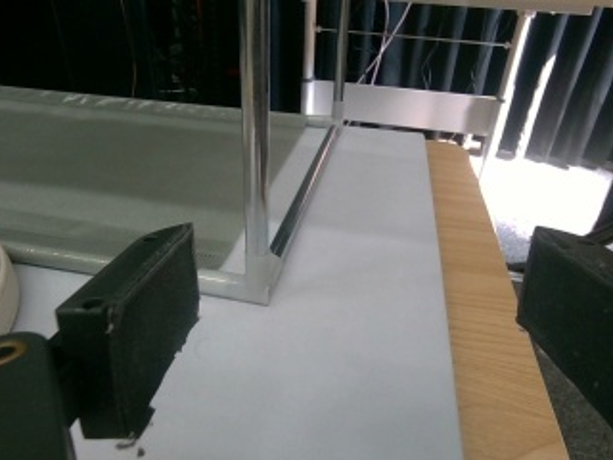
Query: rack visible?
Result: yes
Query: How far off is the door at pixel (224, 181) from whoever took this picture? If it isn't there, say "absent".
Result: absent
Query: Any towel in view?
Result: no
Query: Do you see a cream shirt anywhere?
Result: no
